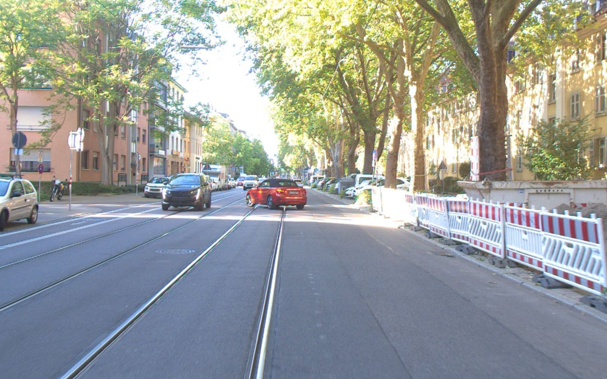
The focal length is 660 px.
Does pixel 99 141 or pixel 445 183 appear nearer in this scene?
pixel 99 141

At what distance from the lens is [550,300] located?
29.8 ft

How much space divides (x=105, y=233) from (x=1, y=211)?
3699mm

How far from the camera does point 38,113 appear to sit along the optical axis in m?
48.1

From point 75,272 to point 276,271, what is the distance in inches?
125

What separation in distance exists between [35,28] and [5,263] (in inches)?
1127

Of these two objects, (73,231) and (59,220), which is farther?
(59,220)

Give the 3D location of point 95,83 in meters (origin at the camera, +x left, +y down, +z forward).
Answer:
(14.69, -7.12, 46.82)

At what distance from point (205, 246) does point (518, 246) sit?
6.55 meters

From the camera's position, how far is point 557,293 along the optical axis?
9468mm

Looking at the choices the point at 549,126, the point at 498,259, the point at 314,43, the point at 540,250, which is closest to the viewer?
the point at 540,250

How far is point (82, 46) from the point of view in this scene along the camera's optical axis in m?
48.4

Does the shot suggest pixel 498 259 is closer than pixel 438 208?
Yes

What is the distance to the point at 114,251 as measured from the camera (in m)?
13.4

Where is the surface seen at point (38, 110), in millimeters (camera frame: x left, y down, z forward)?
(19189, -5468, 48042)

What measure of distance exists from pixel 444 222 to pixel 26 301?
11215 millimetres

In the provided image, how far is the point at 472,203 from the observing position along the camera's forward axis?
14.3 metres

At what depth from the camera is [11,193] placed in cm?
1983

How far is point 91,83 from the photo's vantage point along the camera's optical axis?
41.0 meters

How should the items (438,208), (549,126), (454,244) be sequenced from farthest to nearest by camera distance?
(549,126) → (438,208) → (454,244)

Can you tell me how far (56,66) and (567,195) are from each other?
3284cm

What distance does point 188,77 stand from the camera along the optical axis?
181 feet

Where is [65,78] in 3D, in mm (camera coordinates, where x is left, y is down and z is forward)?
(14257, -6350, 39588)
